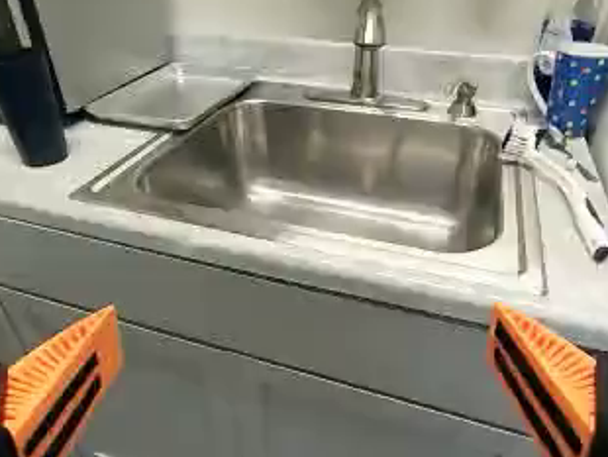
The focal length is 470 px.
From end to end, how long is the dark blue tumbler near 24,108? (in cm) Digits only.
16.9
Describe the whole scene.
A stainless steel sink with a faucet is set into a light countertop above grey cabinet fronts. A dark tumbler and a flat metal tray sit to the left, while a brush and a blue mug with colourful dots are on the right. Two orange gripper fingers reach in from the lower corners.
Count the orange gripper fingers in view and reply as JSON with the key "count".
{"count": 2}
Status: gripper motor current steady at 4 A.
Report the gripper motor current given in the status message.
The gripper motor current is 4 A.
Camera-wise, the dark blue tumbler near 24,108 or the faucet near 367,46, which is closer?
dark blue tumbler
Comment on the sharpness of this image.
The image is somewhat soft, with fine details looking blurred.
